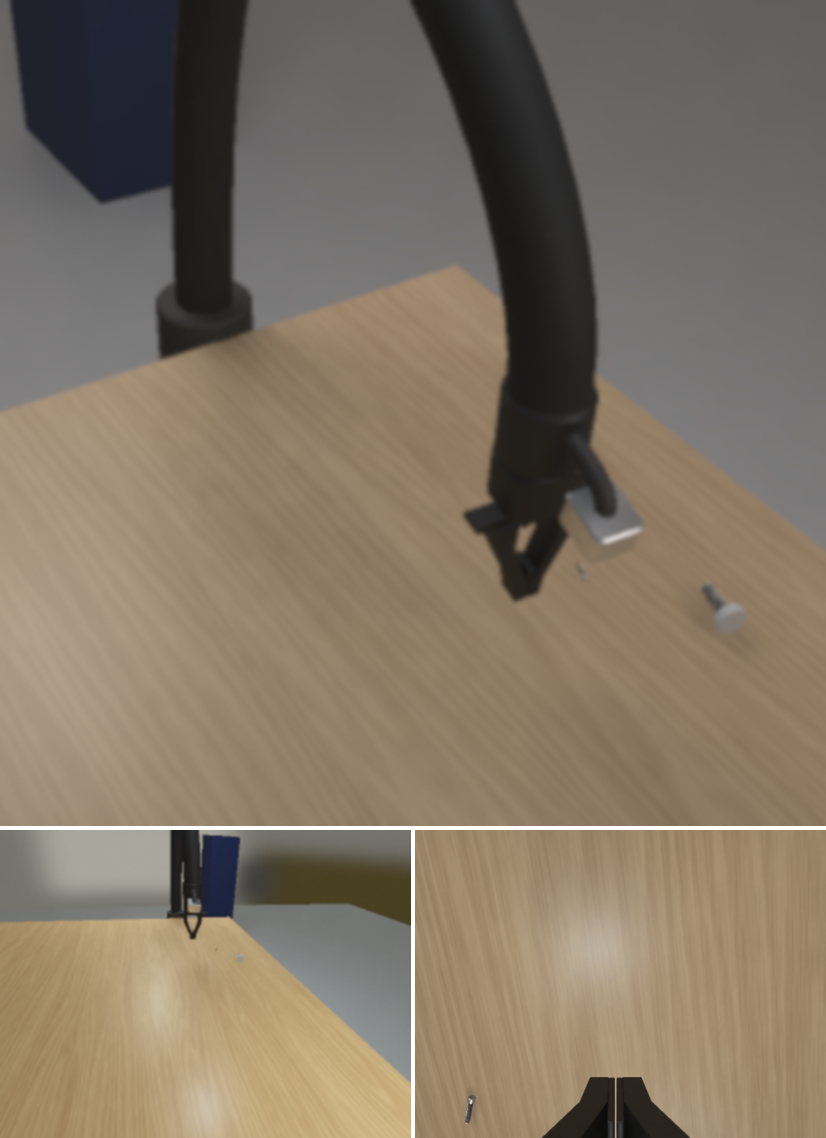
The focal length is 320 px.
Which of the spot at pixel (489, 895) and the spot at pixel (807, 1137) is at the front, depth-wise? Reply in plain English.
The spot at pixel (489, 895) is nearer.

Are the camera and the spot at pixel (481, 957) separated by more than 0.3 metres? Reply YES or NO.
NO

Tell me the distance from the viewpoint to the bolt at (469, 1106). Answer in m. Reply in plain English.
It's about 0.190 metres away.

Tell me if the spot at pixel (495, 1056) is nearer to the camera than 0.08 metres. Reply YES or NO.
NO

